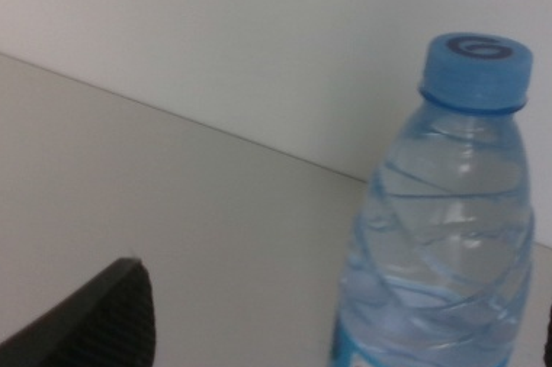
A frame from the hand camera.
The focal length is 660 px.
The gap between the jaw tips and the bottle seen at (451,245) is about 90 millimeters.
